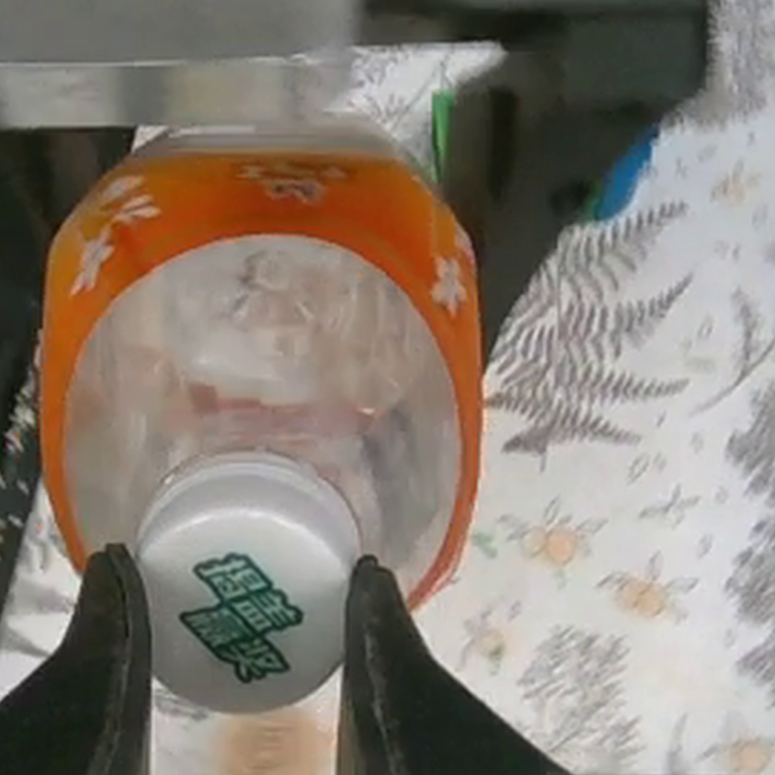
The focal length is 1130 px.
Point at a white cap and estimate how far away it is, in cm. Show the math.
Pixel: (250, 539)
Endpoints: (248, 453), (248, 710)
Size in pixels = 710 - 453 = 257 px
Actual size ≈ 3.2 cm
Depth = focal length × actual size / size in pixels = 1130 × 3.2 / 257 = 14.1 cm
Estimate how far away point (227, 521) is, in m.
0.136
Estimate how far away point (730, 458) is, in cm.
40.5
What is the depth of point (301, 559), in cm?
13.6
